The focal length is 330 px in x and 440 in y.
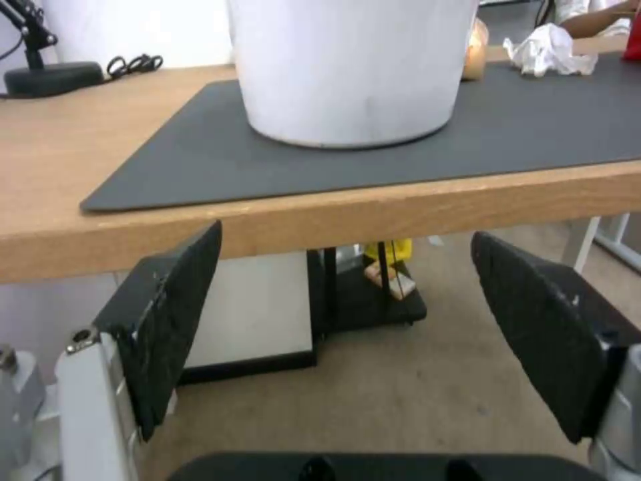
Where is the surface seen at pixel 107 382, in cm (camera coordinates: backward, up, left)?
(-6.6, -2.2, 4.4)

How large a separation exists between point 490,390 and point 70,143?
117.5cm

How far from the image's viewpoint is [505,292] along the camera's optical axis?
0.340ft

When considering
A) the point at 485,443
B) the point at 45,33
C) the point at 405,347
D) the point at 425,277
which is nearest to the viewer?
the point at 45,33

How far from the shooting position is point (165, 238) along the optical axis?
7.80 inches

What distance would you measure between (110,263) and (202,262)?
0.128 m

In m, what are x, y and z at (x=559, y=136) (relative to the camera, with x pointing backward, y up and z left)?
(-0.249, 0.059, -0.186)

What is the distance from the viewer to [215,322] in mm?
1044

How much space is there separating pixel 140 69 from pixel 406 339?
3.422ft

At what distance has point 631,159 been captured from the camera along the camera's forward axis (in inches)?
8.51

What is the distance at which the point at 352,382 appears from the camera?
1.089 m

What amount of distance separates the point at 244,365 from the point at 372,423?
0.448 m

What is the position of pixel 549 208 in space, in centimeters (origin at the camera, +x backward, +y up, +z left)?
(-21.1, 1.5, -15.2)

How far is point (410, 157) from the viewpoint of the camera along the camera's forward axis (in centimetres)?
23.5

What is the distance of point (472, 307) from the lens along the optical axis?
4.325 ft

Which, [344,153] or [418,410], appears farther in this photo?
[418,410]

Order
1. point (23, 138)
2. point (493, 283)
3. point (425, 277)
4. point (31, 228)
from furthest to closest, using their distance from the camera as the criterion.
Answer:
point (425, 277) → point (23, 138) → point (31, 228) → point (493, 283)

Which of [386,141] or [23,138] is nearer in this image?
[386,141]

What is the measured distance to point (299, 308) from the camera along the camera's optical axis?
3.466 ft

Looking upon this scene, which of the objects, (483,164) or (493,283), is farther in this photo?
(483,164)

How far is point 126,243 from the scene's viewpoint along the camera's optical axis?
0.198 meters

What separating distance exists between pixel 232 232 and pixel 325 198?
0.059 meters

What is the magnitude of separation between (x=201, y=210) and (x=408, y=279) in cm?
121.0
